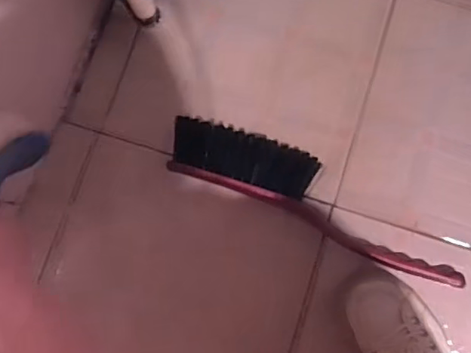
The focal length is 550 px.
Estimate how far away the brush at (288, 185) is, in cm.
65.3
